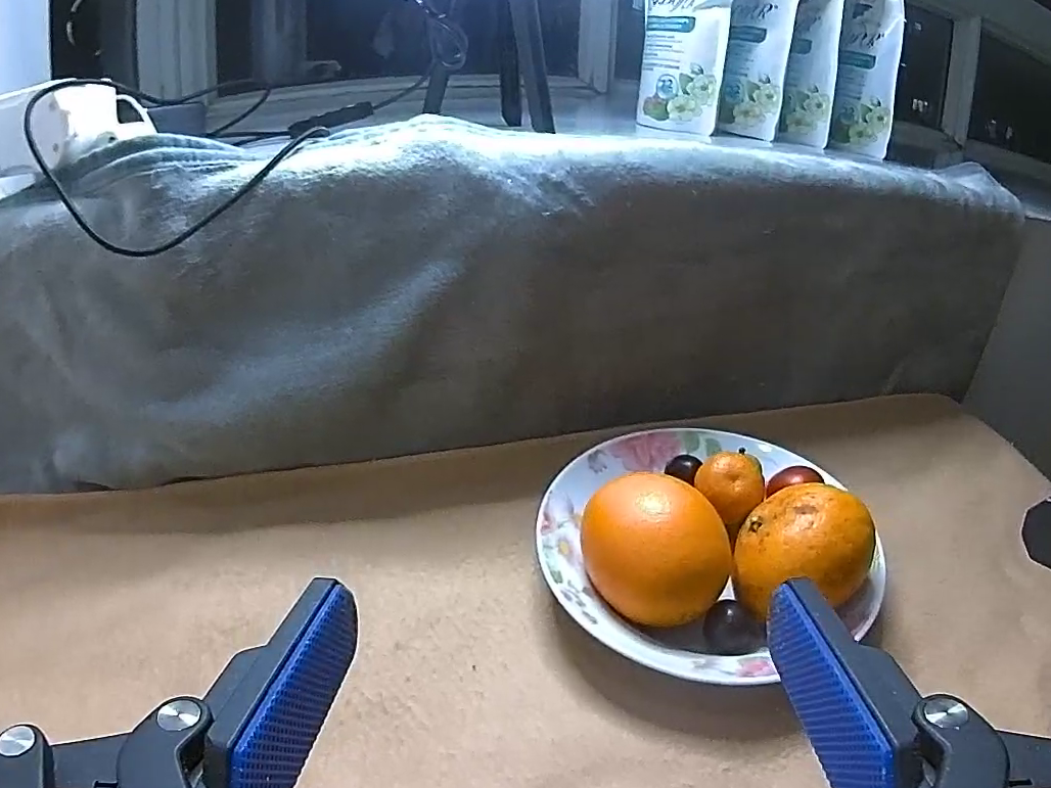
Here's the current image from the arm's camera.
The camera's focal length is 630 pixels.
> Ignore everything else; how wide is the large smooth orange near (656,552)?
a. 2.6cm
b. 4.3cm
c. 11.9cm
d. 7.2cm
d
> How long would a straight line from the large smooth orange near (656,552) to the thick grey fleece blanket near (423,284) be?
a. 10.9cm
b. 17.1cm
b
